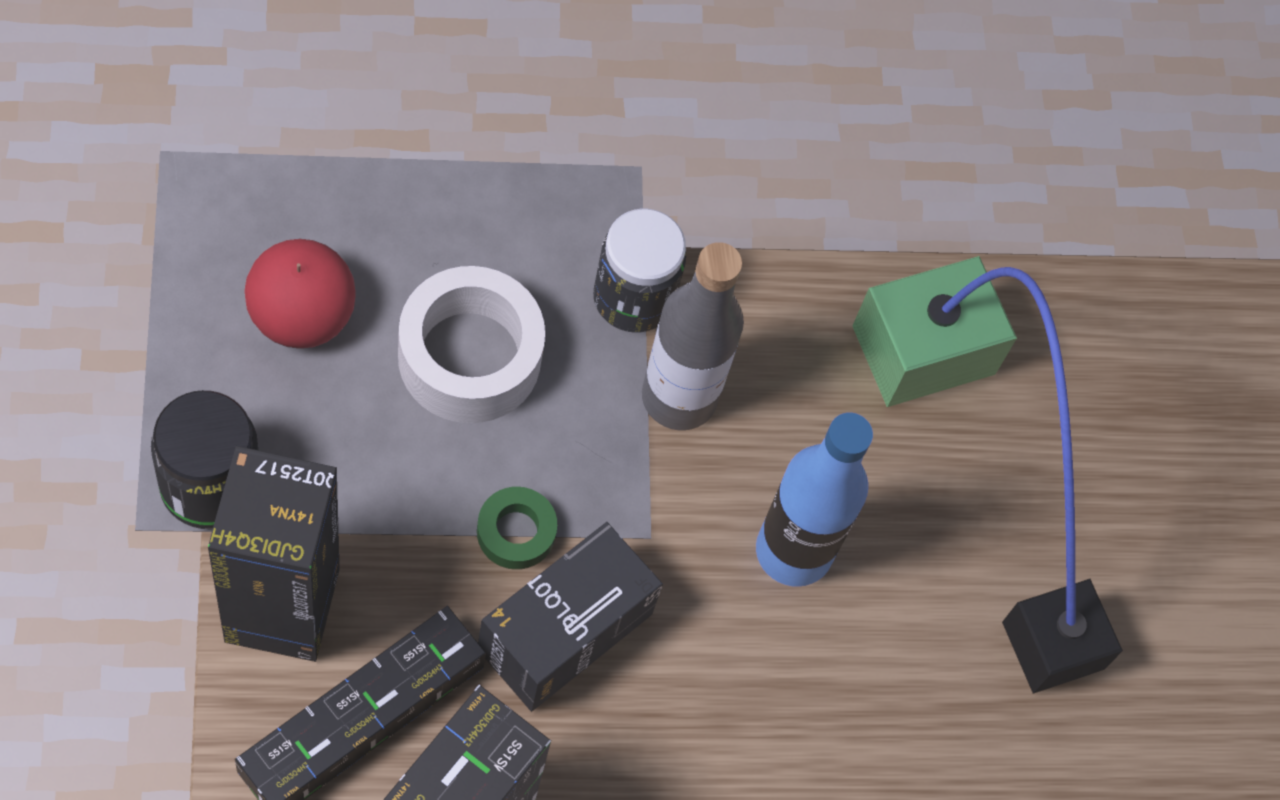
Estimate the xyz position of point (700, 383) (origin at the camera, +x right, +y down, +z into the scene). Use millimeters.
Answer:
(45, -12, 1771)

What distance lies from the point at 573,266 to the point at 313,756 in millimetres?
452

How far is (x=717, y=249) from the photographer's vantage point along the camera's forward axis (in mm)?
1657

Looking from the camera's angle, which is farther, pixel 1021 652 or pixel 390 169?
pixel 390 169

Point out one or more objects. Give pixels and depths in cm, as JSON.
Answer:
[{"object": "jar", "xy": [198, 453], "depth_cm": 169.9}, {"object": "bottle", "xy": [695, 343], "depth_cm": 171.8}]

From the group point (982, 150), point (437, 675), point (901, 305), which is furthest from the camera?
point (982, 150)

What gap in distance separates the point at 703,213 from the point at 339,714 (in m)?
1.285

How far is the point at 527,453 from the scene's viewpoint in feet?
6.010

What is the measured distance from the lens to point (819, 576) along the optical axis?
1807mm

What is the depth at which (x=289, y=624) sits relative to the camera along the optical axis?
167.9cm

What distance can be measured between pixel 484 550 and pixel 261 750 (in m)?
0.228

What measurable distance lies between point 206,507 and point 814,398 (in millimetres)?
479

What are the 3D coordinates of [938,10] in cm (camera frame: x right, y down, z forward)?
(37.6, -49.0, 301.9)

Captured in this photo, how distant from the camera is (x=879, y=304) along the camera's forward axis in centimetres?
183.4

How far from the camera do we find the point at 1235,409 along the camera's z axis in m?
1.912

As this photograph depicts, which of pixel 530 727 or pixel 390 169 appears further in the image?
pixel 390 169

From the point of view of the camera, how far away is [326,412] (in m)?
1.828

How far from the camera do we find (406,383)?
1836mm
